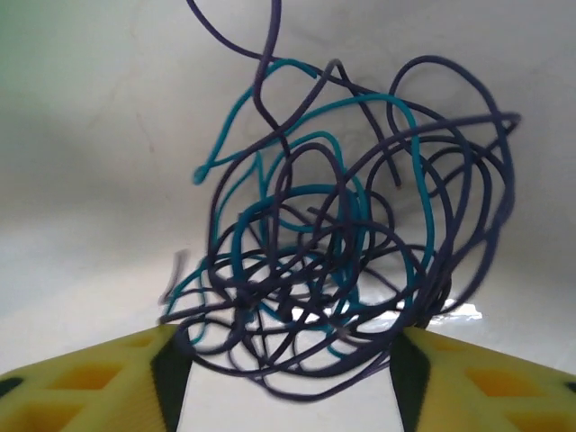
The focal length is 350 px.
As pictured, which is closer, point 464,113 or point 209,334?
point 464,113

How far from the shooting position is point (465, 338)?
0.384ft

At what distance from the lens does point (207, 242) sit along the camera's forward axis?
154 mm

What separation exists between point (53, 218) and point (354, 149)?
190 millimetres

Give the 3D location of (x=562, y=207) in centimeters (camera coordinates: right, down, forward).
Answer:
(7.6, -0.2, 9.7)

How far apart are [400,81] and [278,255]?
71 millimetres

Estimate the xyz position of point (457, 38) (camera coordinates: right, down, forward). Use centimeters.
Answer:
(4.8, -5.0, 9.9)

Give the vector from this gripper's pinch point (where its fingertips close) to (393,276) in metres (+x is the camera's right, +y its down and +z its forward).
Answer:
(0.036, -0.012, 0.030)

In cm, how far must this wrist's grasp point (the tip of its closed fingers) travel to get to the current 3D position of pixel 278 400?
8.5

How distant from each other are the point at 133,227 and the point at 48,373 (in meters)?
0.12

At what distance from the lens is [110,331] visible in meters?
0.21

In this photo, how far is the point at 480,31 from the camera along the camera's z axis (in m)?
0.10

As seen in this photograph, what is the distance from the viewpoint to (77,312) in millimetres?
225

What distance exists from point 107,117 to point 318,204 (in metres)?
0.12

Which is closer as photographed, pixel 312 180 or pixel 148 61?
pixel 312 180

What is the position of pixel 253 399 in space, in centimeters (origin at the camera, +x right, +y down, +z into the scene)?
(-1.6, 8.8, 16.9)

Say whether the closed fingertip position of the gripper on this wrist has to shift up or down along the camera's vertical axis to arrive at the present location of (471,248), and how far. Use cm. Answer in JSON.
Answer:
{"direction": "up", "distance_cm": 2.4}

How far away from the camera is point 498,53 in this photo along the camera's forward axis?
96mm

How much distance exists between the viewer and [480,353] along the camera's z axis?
2.97 inches

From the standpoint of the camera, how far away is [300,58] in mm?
121

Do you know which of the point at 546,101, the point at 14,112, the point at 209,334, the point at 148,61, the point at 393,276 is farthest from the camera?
the point at 14,112

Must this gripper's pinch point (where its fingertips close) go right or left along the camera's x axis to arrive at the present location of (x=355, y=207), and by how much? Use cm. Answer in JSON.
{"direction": "right", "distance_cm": 2.1}

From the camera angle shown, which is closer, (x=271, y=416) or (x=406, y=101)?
(x=406, y=101)

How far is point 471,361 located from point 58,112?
0.708ft

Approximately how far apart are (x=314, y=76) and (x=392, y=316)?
0.287 ft

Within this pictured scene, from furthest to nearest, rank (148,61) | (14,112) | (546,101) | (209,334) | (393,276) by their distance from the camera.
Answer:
(14,112) > (209,334) > (148,61) > (393,276) > (546,101)

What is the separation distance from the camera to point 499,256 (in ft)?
0.35
